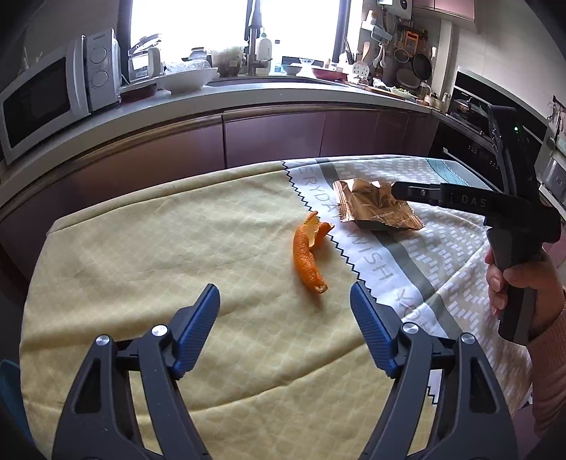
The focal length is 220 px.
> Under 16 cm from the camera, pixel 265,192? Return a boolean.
false
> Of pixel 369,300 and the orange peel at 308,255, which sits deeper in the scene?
the orange peel at 308,255
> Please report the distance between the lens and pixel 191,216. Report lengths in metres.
around 0.222 m
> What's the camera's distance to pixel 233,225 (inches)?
around 8.5 in
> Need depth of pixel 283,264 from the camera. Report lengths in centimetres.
around 19.0 cm
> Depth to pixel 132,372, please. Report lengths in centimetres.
around 10.1 cm
